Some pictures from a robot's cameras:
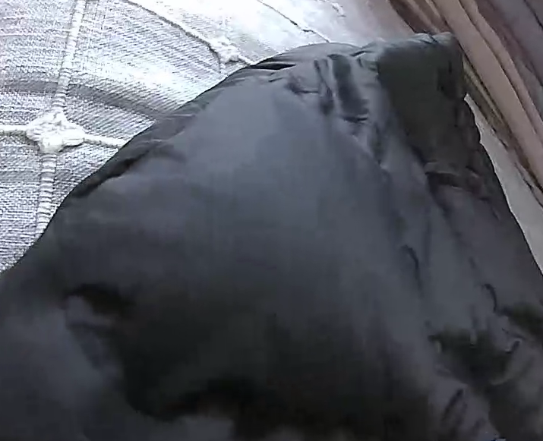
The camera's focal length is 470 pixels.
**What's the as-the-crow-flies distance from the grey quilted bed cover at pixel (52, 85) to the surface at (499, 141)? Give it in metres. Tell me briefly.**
Roughly 0.687 m in a straight line.

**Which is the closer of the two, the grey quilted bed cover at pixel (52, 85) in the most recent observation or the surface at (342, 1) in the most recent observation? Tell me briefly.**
the grey quilted bed cover at pixel (52, 85) in the most recent observation

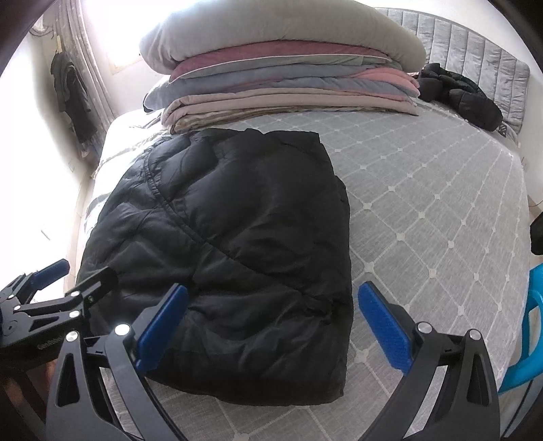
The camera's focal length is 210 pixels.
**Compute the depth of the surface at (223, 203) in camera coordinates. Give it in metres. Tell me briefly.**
0.180 m, roughly.

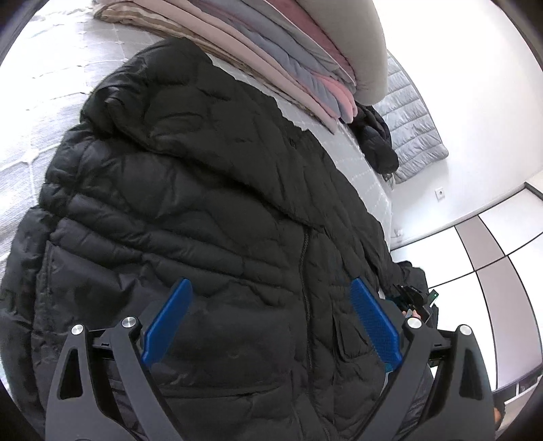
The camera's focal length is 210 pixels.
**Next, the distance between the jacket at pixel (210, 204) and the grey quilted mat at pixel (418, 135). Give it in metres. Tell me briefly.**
Somewhere around 1.970 m.

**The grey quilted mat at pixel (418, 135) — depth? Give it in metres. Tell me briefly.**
Around 1.397 m.

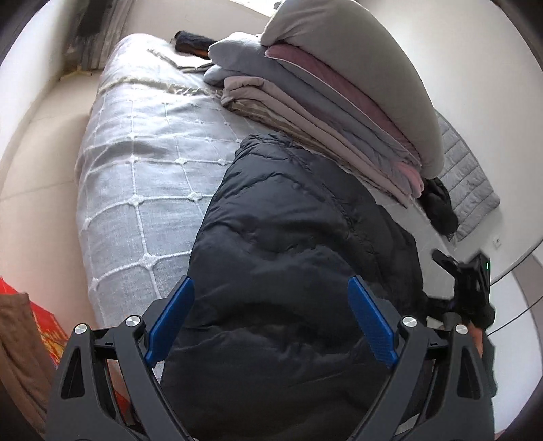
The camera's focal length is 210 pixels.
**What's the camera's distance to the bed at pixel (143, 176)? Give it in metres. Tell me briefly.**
It's 0.222 m away.

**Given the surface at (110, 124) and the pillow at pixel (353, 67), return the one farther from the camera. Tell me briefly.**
My answer is the pillow at pixel (353, 67).

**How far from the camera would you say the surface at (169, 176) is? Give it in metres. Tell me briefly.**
0.247 m, roughly.

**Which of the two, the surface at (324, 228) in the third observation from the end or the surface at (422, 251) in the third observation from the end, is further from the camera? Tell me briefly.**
The farther one is the surface at (422, 251) in the third observation from the end.

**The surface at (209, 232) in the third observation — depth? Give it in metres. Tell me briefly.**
The depth is 0.176 m.

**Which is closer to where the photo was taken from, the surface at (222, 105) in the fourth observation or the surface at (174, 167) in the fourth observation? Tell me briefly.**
The surface at (174, 167) in the fourth observation is nearer the lens.

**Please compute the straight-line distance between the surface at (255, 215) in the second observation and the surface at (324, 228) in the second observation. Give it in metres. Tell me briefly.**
About 0.063 m apart.

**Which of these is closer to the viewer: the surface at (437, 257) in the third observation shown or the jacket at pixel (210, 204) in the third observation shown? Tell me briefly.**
The nearer one is the jacket at pixel (210, 204) in the third observation shown.

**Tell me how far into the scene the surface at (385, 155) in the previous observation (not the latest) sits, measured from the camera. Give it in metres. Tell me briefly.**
Depth: 1.103 m.

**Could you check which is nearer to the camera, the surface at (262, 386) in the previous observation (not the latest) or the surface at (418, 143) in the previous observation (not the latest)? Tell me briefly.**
The surface at (262, 386) in the previous observation (not the latest) sits closer.

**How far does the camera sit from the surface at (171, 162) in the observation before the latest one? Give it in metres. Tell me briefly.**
Somewhere near 0.163 m.

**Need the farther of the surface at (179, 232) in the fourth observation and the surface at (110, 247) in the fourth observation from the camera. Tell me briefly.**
The farther one is the surface at (179, 232) in the fourth observation.

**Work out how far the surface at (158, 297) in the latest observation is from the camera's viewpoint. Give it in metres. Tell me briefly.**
Maybe 0.159 m.

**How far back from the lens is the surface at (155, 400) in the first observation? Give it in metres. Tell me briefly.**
Depth: 0.075 m.

